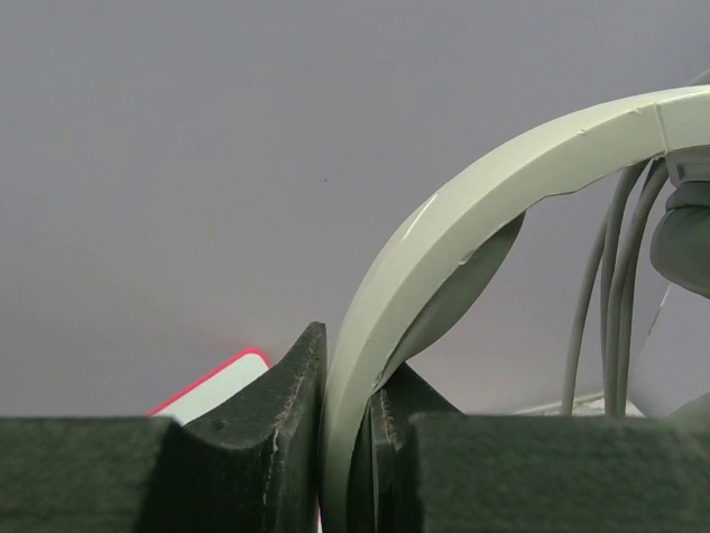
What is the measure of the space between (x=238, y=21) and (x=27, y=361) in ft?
1.560

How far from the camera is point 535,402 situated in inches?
36.39

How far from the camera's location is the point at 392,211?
0.631m

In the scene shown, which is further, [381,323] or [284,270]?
[284,270]

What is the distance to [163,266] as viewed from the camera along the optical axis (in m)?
0.591

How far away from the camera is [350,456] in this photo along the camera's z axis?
0.093 metres

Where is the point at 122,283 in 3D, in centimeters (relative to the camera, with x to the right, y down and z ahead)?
(-27.7, 2.0, 58.9)

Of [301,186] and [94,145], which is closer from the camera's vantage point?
[94,145]

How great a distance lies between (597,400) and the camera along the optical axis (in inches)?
37.07

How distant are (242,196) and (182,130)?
97 millimetres

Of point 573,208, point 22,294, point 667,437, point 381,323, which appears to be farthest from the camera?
point 573,208

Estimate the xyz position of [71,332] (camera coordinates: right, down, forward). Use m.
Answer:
(-0.346, 0.081, 0.601)

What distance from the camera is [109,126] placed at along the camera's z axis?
0.504 meters

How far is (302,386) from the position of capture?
0.096 metres

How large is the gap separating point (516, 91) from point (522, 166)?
576mm

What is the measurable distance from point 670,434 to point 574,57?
0.668 meters

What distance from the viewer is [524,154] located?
0.083 metres

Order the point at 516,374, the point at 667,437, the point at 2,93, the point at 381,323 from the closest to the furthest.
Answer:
the point at 667,437 < the point at 381,323 < the point at 2,93 < the point at 516,374

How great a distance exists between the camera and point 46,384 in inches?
24.73

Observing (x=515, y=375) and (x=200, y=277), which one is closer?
(x=200, y=277)

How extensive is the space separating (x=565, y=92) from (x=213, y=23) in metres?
0.428

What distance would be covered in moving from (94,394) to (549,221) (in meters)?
0.677

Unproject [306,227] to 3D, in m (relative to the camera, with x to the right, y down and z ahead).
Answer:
(-0.060, -0.049, 0.613)
